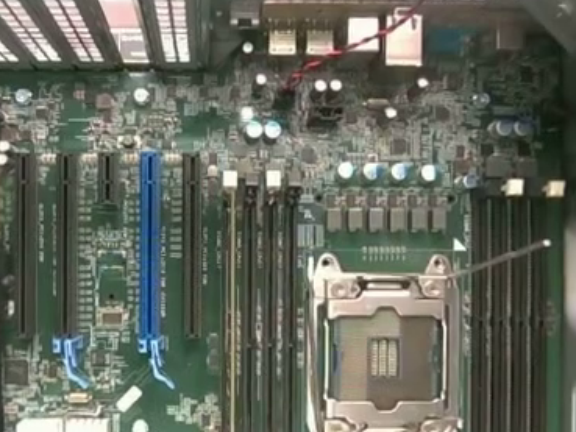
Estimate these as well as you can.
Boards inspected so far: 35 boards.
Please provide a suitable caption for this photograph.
A computer motherboard viewed from above, with its processor socket and slots exposed.
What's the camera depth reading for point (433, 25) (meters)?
Depth: 0.309m.
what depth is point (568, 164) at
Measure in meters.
It's roughly 0.328m from the lens.
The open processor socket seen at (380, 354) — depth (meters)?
0.308m.
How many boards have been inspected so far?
A total of 35 boards have been inspected so far.
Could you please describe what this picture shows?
The picture shows a green circuit board inside a computer, with a metal-framed processor socket, rows of long dark slots, one blue slot, and a twisted red and black wire near the top.
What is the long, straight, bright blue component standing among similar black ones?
It is an expansion card slot.
